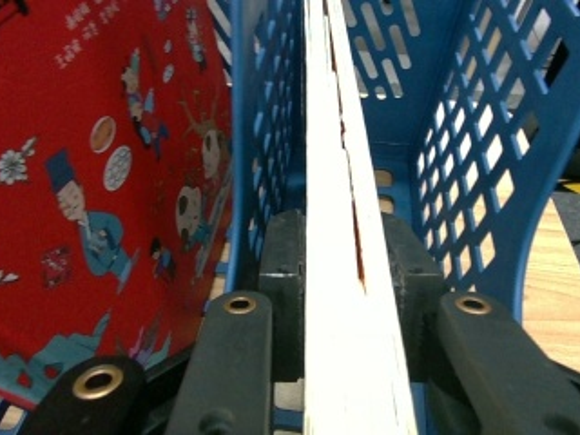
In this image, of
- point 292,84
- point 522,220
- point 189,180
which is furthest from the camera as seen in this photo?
point 292,84

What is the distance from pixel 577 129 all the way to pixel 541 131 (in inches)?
0.55

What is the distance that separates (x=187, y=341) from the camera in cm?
18.3

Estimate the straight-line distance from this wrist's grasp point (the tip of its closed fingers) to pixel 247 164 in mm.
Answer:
32

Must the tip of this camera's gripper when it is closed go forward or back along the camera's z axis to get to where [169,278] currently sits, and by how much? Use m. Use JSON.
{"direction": "forward", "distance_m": 0.050}

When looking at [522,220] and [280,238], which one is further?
[522,220]

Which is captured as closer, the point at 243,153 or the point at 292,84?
the point at 243,153

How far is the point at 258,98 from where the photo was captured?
120 millimetres

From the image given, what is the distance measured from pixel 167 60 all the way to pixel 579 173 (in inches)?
50.47

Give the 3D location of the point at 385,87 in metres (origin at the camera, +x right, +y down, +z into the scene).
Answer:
(0.056, -0.076, 0.229)

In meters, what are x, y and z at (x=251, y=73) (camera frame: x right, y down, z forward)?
(-0.010, -0.038, 0.103)

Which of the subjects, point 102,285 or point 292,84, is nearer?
point 102,285

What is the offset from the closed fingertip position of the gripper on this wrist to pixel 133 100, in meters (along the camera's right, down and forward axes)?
(-0.063, -0.045, 0.017)

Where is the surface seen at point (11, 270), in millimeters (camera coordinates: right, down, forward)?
(-61, 12, 87)

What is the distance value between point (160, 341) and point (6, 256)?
8.3cm

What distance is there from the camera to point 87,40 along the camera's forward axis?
0.107 meters

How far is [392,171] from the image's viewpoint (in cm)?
26.2

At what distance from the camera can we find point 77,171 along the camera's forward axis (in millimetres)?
106

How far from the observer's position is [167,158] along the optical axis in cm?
15.6

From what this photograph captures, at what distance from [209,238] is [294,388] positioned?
0.085 metres

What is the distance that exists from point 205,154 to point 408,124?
0.130m

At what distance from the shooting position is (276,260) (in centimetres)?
8.1

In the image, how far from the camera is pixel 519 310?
0.351 feet

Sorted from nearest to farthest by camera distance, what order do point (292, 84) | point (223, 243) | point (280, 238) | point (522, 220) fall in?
point (280, 238) → point (522, 220) → point (292, 84) → point (223, 243)

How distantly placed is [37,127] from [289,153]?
0.487 feet

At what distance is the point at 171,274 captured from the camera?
163mm

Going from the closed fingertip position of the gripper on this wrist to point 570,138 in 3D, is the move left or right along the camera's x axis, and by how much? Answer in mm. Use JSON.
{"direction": "right", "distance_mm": 57}
